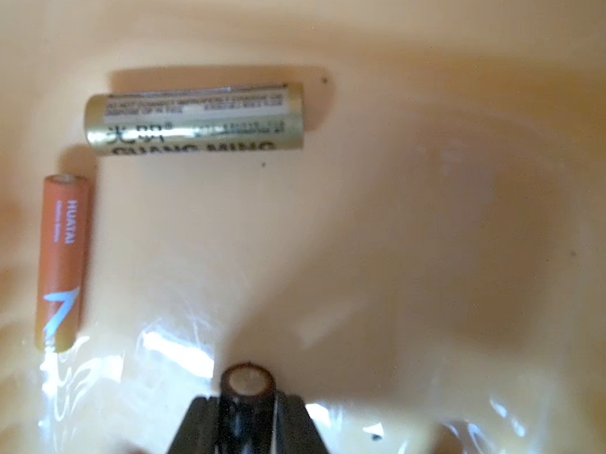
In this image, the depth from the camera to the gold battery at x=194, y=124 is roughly 8 centimeters.
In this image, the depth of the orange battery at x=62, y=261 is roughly 9 centimeters.
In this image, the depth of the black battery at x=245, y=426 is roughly 9 centimeters.
